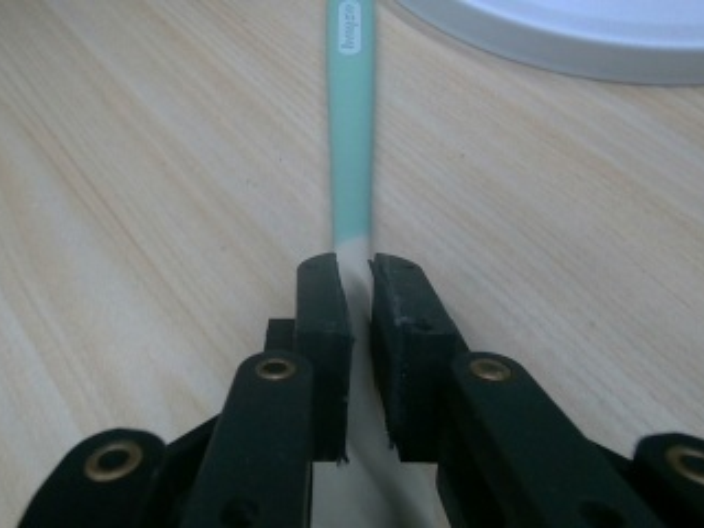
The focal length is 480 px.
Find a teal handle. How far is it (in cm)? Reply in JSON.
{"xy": [348, 210], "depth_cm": 12.8}
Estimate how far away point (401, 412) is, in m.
0.07
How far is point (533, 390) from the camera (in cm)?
6.5
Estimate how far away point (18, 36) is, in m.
0.17
